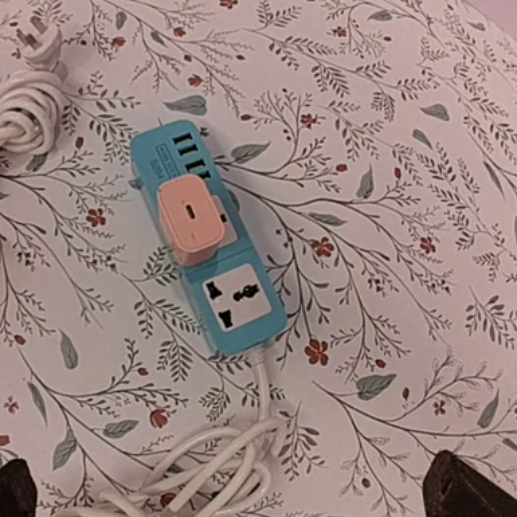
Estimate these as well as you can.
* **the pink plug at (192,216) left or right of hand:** Left.
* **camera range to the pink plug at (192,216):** 247 millimeters.
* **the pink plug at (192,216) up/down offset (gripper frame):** Up: 1 millimeter.
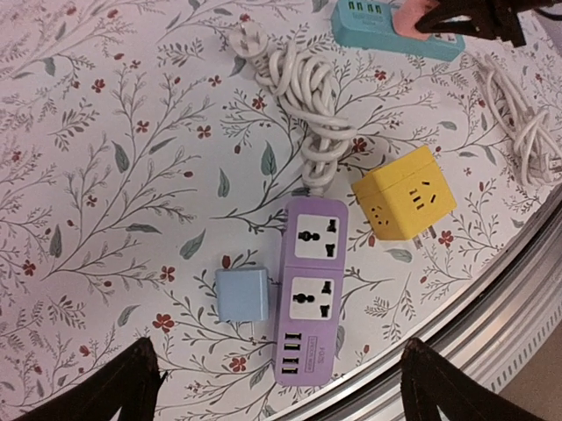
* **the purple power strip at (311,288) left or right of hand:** Right.
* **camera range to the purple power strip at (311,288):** 228 millimeters.
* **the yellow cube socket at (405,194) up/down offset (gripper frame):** Up: 5 millimeters.
